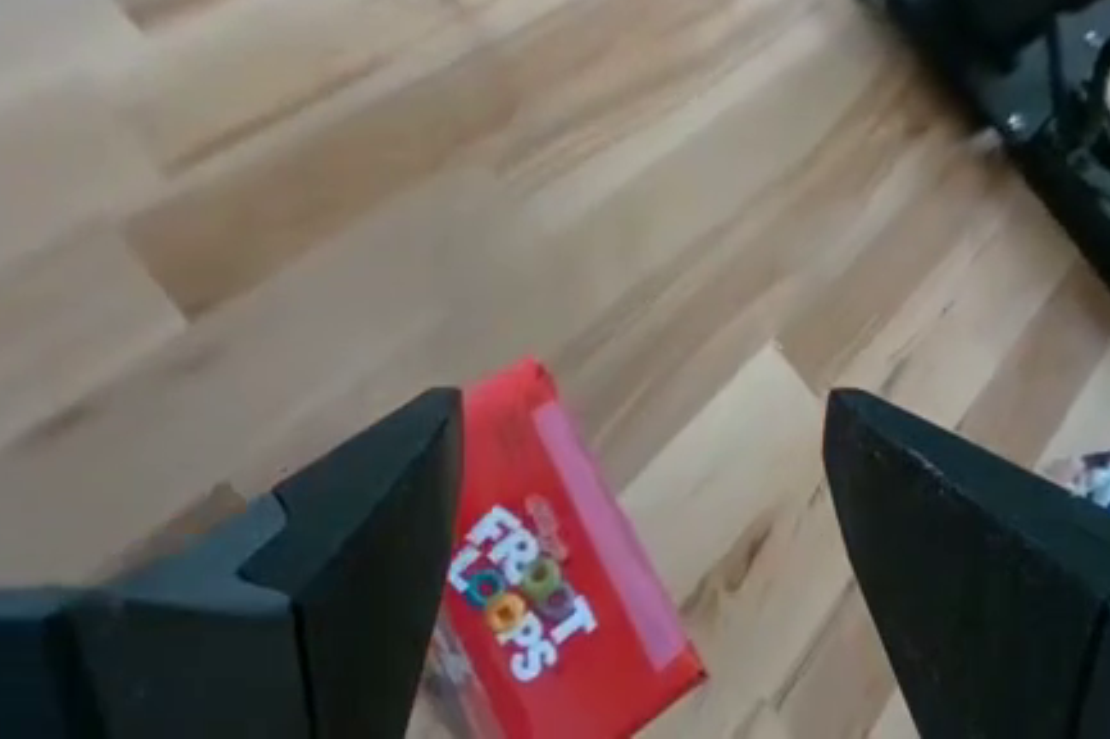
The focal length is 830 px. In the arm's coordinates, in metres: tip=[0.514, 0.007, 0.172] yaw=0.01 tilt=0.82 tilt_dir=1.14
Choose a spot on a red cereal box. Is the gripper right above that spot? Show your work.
Red cereal box: pixel (565, 660)
Spot straight below the gripper: (519, 481)
Offset right in the image ≈ 0.012 m
Offset up in the image ≈ -0.031 m
Image right, in the arm's axes = (cos(yaw), sin(yaw)) = (cos(0.01), sin(0.01)) = (1.000, 0.010)
Image up, in the arm's axes = (-sin(yaw), cos(yaw)) = (-0.010, 1.000)
Move = offset right × image right + offset up × image up = 0.012 × (1.000, 0.010) + (-0.031) × (-0.010, 1.000) = (0.012, -0.031) m
New position = tip + move = (0.514, 0.007) + (0.012, -0.031) = (0.526, -0.024) m
Distance to move = √(0.012² + (-0.031)²) = 0.033 m
Lined up (within 0.02 m)? 0.033 ≥ 0.02, so no
